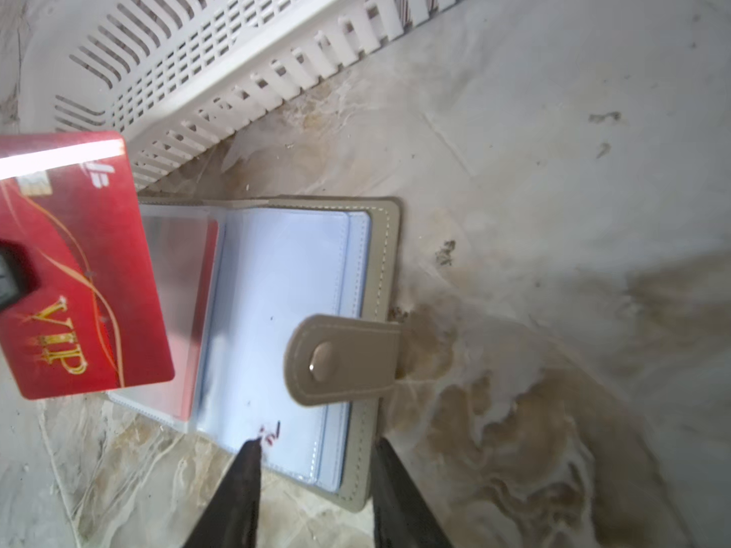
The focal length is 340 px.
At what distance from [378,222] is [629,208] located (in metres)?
0.073

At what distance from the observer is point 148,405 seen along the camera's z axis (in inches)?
5.89

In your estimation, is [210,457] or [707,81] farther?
[210,457]

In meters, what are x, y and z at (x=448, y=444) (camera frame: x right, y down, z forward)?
(0.026, 0.052, 0.117)

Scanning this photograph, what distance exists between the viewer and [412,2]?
120 millimetres

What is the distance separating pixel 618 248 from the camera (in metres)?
0.108

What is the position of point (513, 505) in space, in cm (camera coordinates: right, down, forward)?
(4.3, 6.4, 11.0)

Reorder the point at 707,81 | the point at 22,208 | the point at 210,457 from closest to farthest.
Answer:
1. the point at 22,208
2. the point at 707,81
3. the point at 210,457

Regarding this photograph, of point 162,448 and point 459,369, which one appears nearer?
point 459,369

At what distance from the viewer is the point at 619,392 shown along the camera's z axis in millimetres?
105

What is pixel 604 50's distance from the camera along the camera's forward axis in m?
0.114

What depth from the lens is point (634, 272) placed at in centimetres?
10.7

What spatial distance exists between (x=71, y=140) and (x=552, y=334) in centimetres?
15.1

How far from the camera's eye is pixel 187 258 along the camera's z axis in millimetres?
152

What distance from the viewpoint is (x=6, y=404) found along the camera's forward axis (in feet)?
0.699

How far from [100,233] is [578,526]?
0.161 metres

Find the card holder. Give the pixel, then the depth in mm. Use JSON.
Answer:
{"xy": [289, 258], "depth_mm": 138}

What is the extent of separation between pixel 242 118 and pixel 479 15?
10.2 cm
